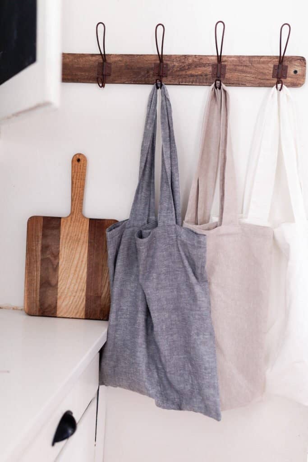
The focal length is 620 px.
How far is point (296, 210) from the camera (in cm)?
126.6
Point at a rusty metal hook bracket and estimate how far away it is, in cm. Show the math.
Position in the image: (218, 66)
Opposite edges: (218, 88), (220, 20)
Size in pixels = sqrt((220 - 218)^2 + (88 - 20)^2) = 68 px
True size: about 14.2 cm
Depth = focal length * true size / size in pixels = 620 * 14.2 / 68 = 129.5 cm
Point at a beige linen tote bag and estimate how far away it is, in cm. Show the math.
Position in the image: (230, 263)
Opposite edges: (212, 87), (246, 404)
Size in pixels = sqrt((246 - 212)^2 + (404 - 87)^2) = 319 px
True size: about 65.4 cm
Depth = focal length * true size / size in pixels = 620 * 65.4 / 319 = 127.1 cm
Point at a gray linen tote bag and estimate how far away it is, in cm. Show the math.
Position in the image: (177, 293)
Opposite edges: (161, 87), (194, 410)
Size in pixels = sqrt((194 - 161)^2 + (410 - 87)^2) = 325 px
True size: about 65.5 cm
Depth = focal length * true size / size in pixels = 620 * 65.5 / 325 = 125.0 cm
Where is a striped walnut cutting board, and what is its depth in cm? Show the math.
Position in the image: (67, 261)
Opposite edges: (64, 316), (77, 154)
Size in pixels = sqrt((77 - 64)^2 + (316 - 154)^2) = 163 px
True size: about 35.6 cm
Depth = focal length * true size / size in pixels = 620 * 35.6 / 163 = 135.4 cm
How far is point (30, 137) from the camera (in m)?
1.401
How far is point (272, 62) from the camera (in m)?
1.308
